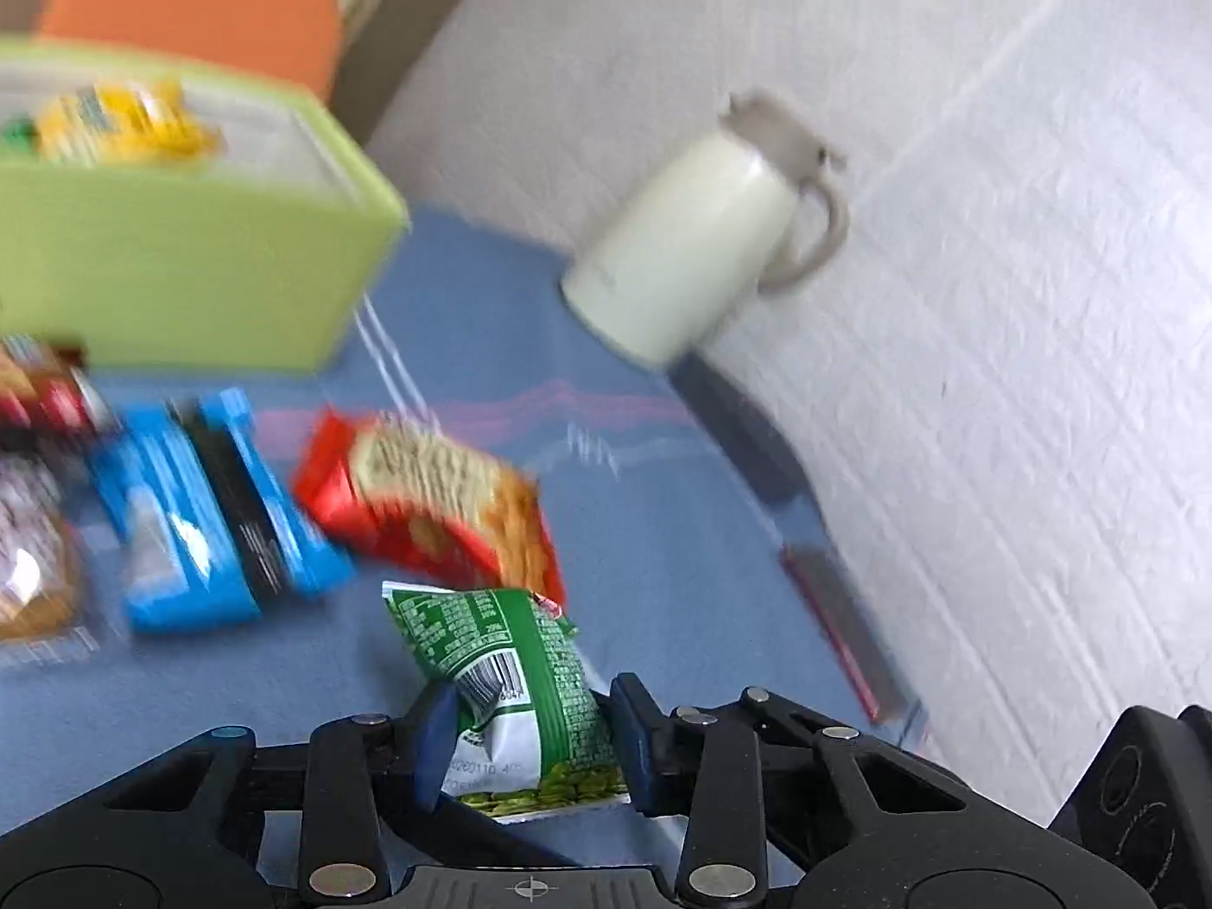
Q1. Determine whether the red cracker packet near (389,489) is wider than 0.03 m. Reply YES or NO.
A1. YES

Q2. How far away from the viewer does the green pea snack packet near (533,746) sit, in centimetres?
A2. Approximately 14.3 cm

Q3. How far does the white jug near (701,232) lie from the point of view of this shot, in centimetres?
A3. Approximately 47.2 cm

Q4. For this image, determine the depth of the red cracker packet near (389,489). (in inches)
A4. Approximately 8.6 in

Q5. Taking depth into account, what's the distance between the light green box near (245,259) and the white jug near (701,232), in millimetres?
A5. Approximately 388 mm

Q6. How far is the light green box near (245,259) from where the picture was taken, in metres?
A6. Approximately 0.206 m

